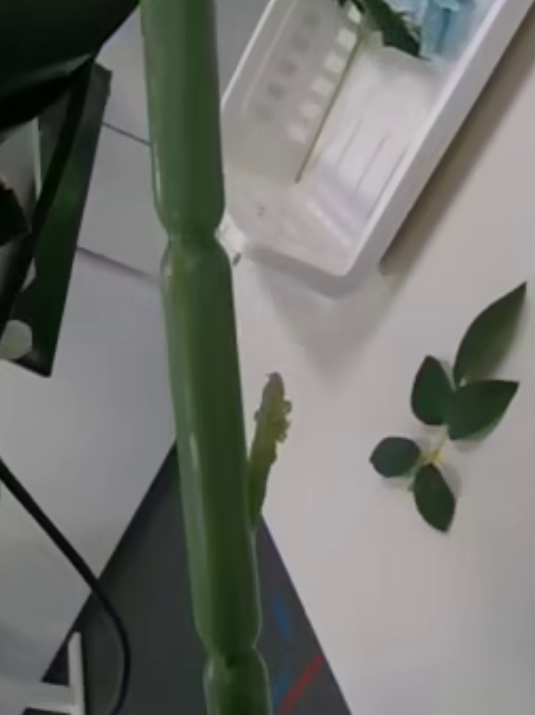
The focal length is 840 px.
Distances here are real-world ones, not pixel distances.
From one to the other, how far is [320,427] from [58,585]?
266.1 centimetres

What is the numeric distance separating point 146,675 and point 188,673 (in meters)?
0.31

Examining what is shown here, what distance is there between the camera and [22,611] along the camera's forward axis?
10.156 feet

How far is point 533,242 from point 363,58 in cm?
36.7

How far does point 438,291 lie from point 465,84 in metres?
0.15

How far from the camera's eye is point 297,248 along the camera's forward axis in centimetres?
68.0

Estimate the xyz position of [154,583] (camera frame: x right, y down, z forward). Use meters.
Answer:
(-0.377, 0.752, 2.799)

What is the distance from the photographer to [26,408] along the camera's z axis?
8.817 feet

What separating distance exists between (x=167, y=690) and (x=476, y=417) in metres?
2.22

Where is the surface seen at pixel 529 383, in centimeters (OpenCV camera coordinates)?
(15.2, 1.5, 48.8)

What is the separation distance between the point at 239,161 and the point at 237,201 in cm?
6.9

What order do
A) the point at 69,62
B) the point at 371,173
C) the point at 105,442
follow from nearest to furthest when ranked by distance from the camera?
the point at 69,62
the point at 371,173
the point at 105,442

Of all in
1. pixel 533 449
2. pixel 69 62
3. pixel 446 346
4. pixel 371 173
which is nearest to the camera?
pixel 69 62

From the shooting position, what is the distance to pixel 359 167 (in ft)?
2.45

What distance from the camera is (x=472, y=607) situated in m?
0.47

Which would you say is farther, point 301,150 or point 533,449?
point 301,150

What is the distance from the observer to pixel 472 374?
1.747ft

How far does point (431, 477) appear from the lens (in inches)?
20.97

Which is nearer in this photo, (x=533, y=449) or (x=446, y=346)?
(x=533, y=449)

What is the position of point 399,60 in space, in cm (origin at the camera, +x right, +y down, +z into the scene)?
(11.8, -26.5, 74.3)

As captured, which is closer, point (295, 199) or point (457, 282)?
point (457, 282)

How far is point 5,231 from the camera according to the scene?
17.8 centimetres

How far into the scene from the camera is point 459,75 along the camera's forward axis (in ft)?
1.95
